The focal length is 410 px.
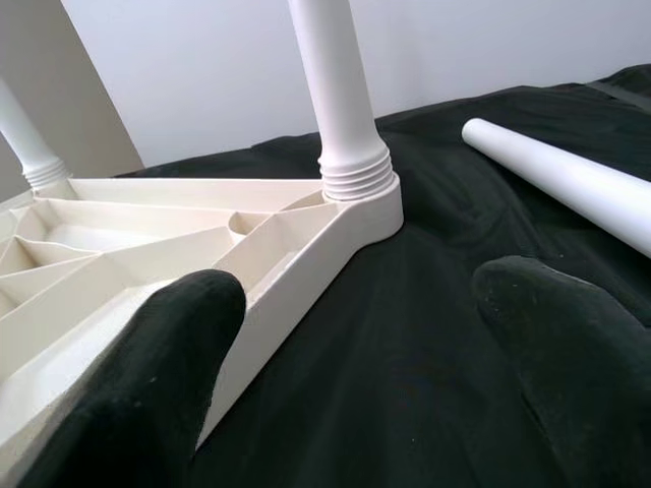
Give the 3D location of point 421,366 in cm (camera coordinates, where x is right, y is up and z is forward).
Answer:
(4.6, -6.2, 19.7)

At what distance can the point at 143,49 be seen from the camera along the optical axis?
0.52 meters

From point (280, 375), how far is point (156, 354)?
0.16 m

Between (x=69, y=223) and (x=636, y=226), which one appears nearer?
(x=636, y=226)

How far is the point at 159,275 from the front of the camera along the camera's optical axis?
302 mm

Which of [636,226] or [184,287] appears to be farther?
[636,226]

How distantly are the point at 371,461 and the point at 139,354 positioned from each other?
13.0 centimetres

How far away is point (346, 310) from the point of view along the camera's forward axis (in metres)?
0.25

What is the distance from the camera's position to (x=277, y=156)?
0.54 meters

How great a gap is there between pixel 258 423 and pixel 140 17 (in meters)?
0.51

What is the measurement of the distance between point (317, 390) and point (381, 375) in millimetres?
32

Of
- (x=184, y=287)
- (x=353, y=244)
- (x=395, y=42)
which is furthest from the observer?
(x=395, y=42)

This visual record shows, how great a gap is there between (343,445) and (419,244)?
15.4 cm

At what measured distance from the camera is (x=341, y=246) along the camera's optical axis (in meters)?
0.27

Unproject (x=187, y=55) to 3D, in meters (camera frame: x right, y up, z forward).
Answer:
(-0.172, 0.228, 0.515)

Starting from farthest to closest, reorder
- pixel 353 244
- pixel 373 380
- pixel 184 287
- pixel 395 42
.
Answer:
pixel 395 42 → pixel 353 244 → pixel 373 380 → pixel 184 287

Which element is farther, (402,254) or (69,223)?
(69,223)

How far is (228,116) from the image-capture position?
0.54m

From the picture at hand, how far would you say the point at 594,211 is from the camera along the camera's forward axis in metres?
0.24

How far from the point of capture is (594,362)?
0.07 metres

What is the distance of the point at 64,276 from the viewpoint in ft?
0.94

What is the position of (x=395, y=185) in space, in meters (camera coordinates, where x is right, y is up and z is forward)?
(0.047, 0.035, 0.273)

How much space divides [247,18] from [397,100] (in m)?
0.20
